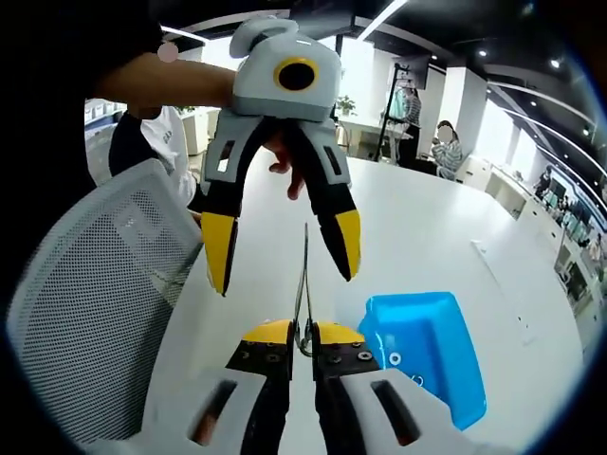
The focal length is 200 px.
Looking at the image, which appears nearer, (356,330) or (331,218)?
(331,218)

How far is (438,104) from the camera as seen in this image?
2.86 metres

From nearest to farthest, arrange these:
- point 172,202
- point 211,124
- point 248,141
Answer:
point 248,141 < point 172,202 < point 211,124

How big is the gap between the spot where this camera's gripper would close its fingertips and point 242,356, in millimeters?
67

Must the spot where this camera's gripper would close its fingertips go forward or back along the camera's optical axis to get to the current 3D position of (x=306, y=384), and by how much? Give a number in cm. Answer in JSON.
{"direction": "forward", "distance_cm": 2.8}

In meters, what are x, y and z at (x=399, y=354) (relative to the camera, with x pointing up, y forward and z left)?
(-0.140, 0.177, -0.107)

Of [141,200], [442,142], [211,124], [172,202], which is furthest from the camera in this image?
[211,124]

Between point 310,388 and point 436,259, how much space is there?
30.5cm

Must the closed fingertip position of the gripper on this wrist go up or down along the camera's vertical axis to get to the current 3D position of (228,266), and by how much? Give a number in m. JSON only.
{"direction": "up", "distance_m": 0.040}

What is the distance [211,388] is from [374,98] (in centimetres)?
412.3

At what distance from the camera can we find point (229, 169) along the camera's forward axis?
120 millimetres

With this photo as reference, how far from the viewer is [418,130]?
74.87 inches

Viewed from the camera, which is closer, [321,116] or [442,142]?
[321,116]

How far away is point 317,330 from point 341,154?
128 mm

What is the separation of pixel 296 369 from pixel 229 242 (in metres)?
0.14

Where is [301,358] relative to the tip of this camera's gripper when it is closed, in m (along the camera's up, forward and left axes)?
(-0.070, 0.051, 0.008)

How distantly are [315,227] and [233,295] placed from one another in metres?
0.18

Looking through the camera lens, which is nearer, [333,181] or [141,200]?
[333,181]

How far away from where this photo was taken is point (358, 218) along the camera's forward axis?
14.3 centimetres

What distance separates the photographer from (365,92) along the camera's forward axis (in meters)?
2.96

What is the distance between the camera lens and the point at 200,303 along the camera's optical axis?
0.21m

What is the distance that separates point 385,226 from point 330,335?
1.075ft

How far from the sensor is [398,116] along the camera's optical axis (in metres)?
1.49

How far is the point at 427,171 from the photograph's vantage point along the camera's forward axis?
189.0 cm

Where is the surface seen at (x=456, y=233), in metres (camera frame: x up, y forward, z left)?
(-0.006, 0.388, -0.369)

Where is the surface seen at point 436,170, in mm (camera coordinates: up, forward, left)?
(665, 1771, -1428)

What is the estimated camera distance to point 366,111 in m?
3.17
